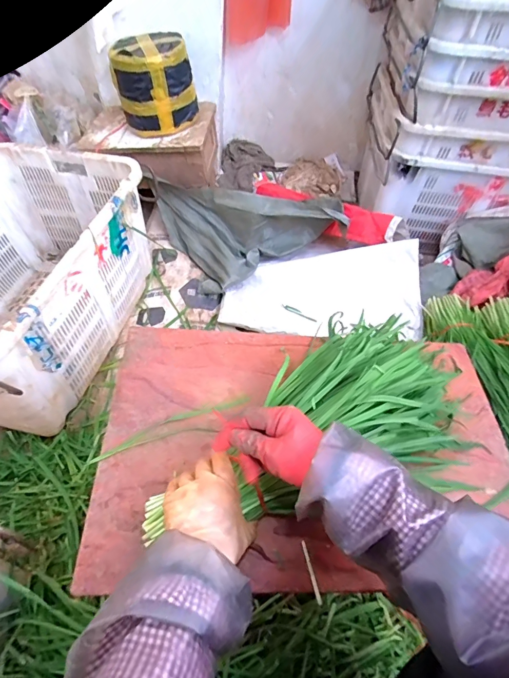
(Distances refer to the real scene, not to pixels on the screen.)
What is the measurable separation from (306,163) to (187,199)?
675 mm

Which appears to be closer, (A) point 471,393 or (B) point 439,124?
(A) point 471,393

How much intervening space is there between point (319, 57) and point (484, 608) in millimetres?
1699

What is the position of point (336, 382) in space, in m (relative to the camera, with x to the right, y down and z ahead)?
(0.109, 0.058, 0.532)

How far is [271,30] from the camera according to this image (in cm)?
139.6

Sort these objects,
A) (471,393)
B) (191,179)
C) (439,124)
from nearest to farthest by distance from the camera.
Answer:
(471,393) < (439,124) < (191,179)

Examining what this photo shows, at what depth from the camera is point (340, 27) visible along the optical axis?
1382 mm

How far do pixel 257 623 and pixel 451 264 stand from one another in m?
1.197

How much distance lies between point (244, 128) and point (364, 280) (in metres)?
0.929

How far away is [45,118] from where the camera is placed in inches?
55.62

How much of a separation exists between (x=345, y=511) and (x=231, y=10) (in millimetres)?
1570

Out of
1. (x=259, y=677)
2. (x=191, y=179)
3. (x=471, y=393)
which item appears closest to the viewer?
(x=259, y=677)

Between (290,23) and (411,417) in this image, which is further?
(290,23)

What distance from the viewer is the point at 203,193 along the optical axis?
1.335m

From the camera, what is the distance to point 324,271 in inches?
49.21

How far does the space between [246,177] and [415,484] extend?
1.465 meters

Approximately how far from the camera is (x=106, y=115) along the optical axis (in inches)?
56.32

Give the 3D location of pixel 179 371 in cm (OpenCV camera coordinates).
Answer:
(-11.6, 4.9, 61.8)

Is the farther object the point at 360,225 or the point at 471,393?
the point at 360,225

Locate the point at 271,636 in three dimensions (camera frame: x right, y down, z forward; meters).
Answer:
(0.021, 0.377, 0.508)

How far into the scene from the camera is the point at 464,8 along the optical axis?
0.948 meters

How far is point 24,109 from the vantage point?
1365mm

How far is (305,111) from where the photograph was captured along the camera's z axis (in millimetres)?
1632
